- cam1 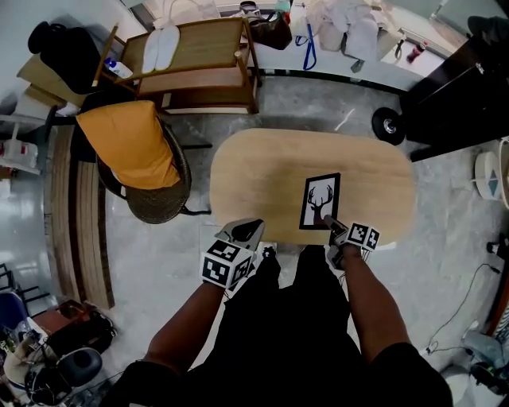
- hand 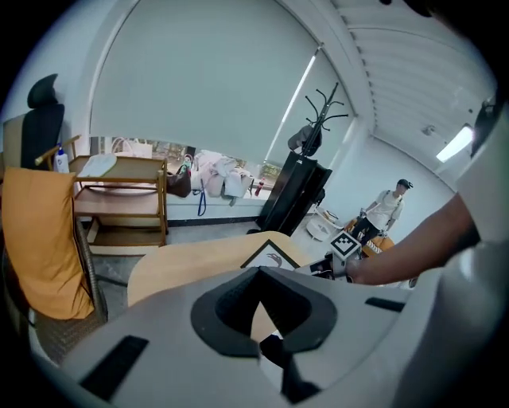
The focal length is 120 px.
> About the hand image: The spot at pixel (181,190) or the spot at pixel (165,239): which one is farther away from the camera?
The spot at pixel (181,190).
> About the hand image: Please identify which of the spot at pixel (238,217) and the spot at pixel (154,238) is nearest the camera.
The spot at pixel (154,238).
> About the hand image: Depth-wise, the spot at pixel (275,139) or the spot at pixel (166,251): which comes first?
The spot at pixel (166,251).
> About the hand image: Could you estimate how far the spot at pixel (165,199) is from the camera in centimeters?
75.7 cm.
